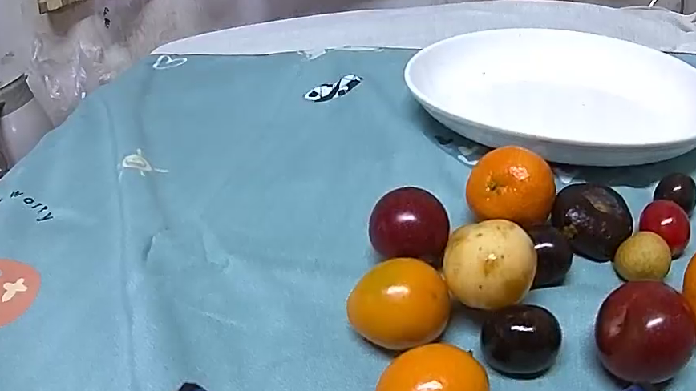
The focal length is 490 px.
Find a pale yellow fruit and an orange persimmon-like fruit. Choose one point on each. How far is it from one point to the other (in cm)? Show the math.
Pale yellow fruit: at (490, 263), depth ≈ 18.6 cm
Orange persimmon-like fruit: at (398, 301), depth ≈ 18.8 cm
Offset in the image plane ≈ 3.8 cm
Depth offset = 18.8 - 18.6 = 0.2 cm
Straight-line distance = √(offset in the image plane² + depth offset²) = √(3.8² + 0.2²) = 3.8 cm
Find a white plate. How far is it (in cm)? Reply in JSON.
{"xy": [563, 97], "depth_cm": 38.3}
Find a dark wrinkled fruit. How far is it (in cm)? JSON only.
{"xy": [592, 220], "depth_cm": 23.1}
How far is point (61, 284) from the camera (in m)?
0.234
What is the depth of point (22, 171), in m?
0.347
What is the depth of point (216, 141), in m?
0.364
